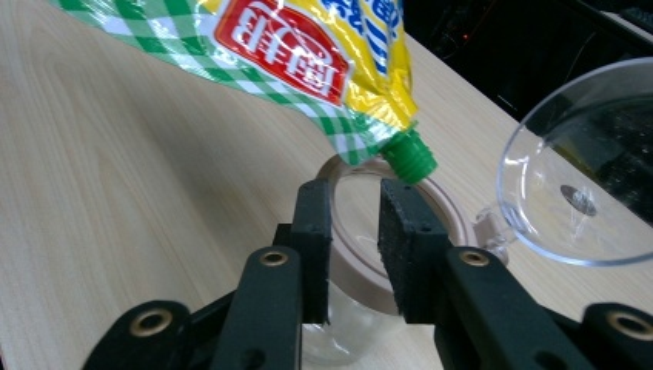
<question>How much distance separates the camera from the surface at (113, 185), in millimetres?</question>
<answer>About 212 millimetres.</answer>
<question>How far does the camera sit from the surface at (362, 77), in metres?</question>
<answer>Its depth is about 0.120 metres.</answer>
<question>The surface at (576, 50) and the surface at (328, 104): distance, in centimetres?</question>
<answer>Somewhere around 199.2 centimetres.</answer>
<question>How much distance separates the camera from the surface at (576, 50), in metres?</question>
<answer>Roughly 1.585 metres.</answer>
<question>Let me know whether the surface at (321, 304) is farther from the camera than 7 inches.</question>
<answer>no</answer>
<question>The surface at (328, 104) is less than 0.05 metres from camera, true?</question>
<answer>no</answer>
